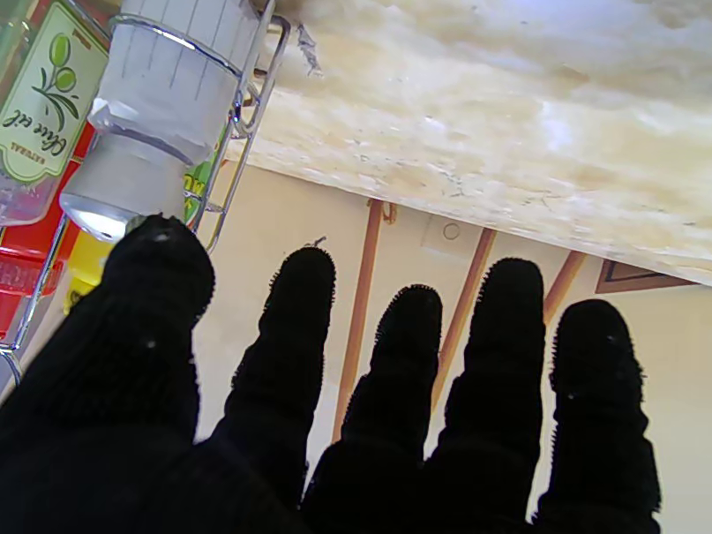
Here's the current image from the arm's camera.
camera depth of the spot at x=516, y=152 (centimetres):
23
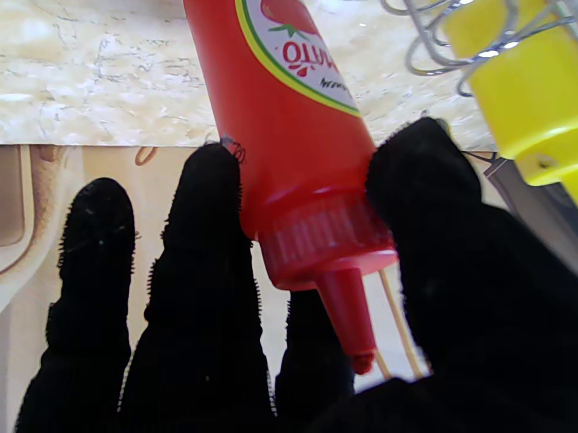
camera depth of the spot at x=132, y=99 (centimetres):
24
